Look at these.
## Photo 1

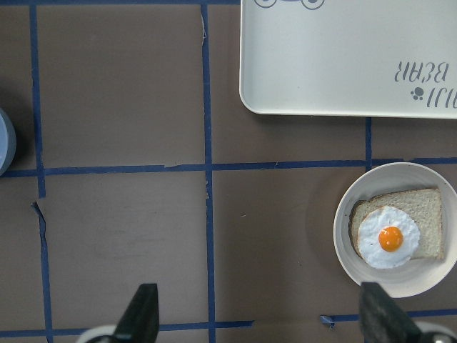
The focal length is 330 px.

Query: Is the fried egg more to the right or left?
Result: right
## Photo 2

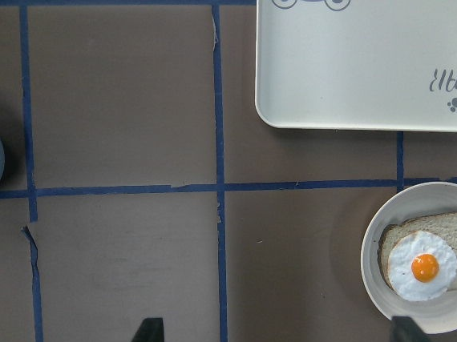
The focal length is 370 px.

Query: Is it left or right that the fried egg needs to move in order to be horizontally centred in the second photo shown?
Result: left
